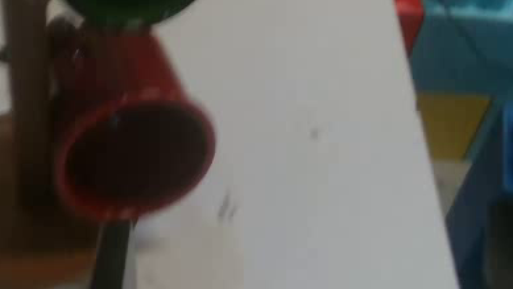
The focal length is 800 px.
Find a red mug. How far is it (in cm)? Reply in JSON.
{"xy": [135, 143], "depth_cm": 52.7}
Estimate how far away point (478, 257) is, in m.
1.009
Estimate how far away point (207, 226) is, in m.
0.546
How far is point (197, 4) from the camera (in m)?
0.712
